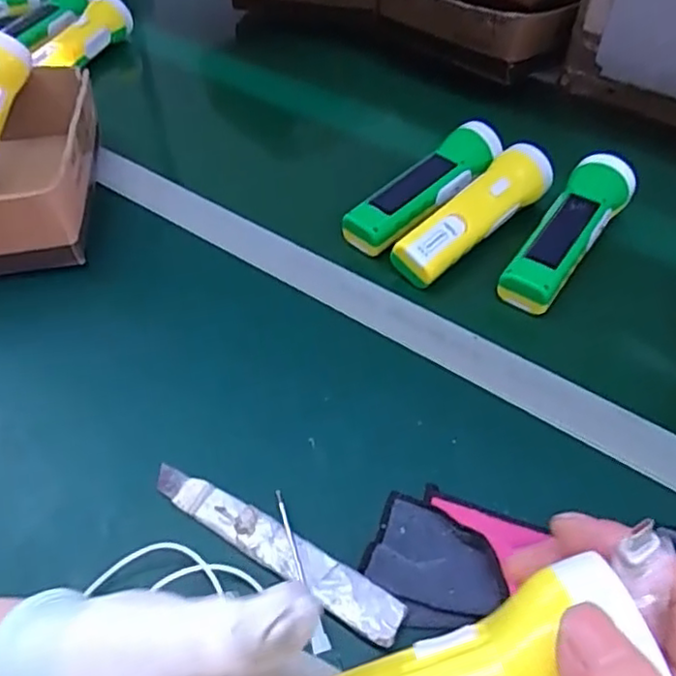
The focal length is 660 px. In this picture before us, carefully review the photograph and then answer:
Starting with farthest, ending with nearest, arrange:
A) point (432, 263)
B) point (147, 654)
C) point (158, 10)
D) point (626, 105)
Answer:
point (158, 10) > point (626, 105) > point (432, 263) > point (147, 654)

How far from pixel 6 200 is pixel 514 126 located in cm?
54.2

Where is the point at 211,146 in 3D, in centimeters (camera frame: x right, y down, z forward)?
(-18.0, -27.3, 94.5)

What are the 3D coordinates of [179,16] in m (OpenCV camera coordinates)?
(-0.260, -0.526, 1.087)

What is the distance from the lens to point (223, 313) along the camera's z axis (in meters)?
0.515

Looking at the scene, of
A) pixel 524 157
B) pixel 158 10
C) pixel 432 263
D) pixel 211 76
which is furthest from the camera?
pixel 158 10

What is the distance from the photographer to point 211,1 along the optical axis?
3.443ft

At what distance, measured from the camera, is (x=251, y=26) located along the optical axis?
92.5 centimetres

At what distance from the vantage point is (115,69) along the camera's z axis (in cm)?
85.8

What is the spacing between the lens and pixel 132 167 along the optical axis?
64.3cm

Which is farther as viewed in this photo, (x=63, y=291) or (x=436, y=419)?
(x=63, y=291)

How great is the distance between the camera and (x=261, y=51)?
0.935 metres

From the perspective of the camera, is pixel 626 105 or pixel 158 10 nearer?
pixel 626 105

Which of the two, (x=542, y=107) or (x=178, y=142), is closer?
(x=542, y=107)

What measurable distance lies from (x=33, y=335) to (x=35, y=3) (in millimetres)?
596

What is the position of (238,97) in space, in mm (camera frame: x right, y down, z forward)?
(-132, -320, 882)

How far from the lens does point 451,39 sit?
2.533 ft

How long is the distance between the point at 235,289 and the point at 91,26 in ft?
1.591

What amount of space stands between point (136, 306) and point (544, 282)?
0.321m

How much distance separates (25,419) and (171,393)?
3.99 inches

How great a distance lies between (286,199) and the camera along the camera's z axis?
0.971m

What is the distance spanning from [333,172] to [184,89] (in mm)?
226

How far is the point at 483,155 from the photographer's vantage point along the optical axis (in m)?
0.603
